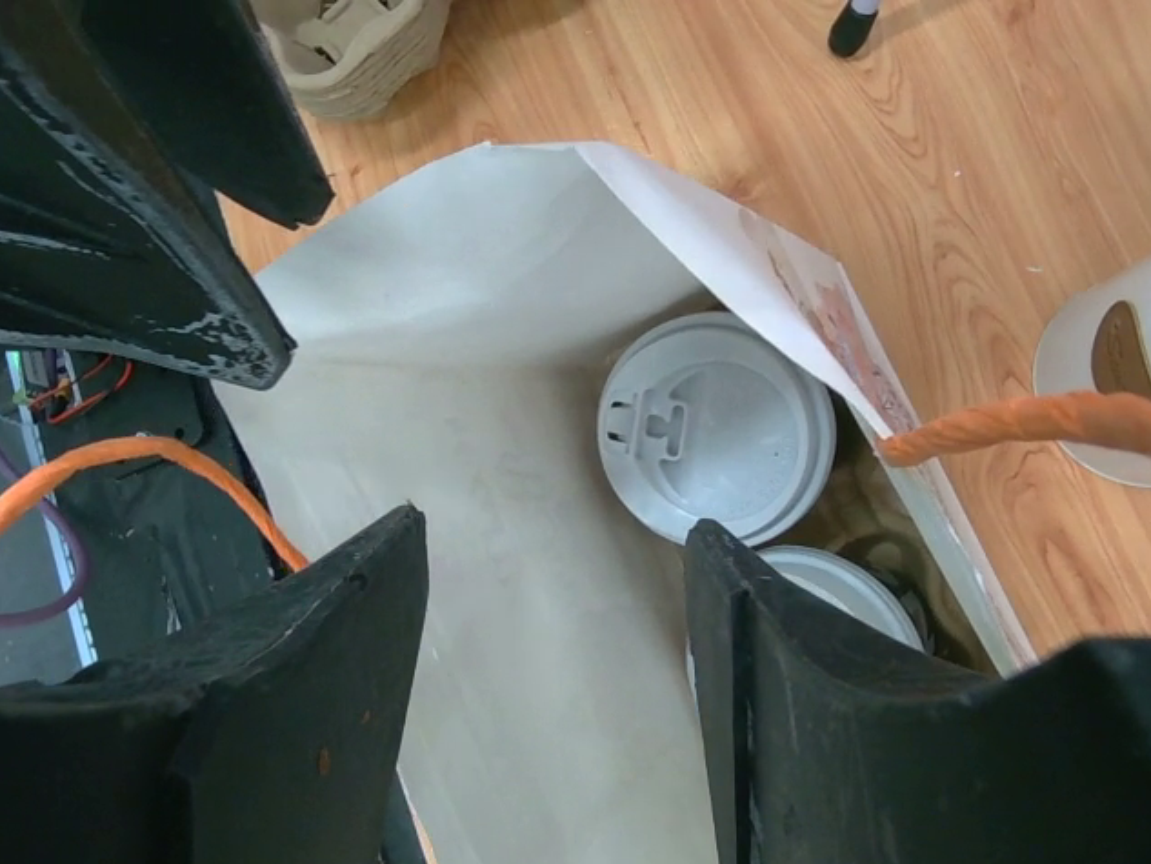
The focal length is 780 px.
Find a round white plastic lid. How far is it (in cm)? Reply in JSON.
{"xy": [713, 410], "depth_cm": 26.7}
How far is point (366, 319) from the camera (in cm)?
20.3
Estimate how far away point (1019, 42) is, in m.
0.414
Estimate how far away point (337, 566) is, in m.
0.111
